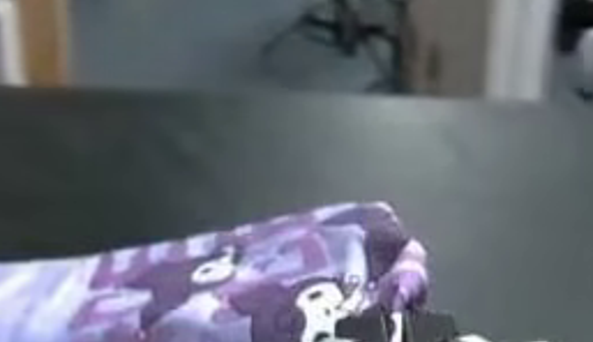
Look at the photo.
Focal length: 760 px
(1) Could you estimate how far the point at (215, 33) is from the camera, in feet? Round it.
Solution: About 12ft.
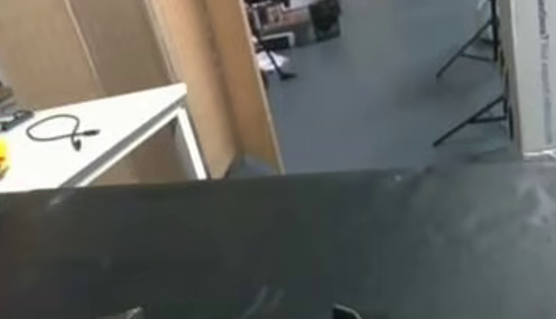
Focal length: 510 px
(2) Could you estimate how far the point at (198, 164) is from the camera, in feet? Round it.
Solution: About 5ft.
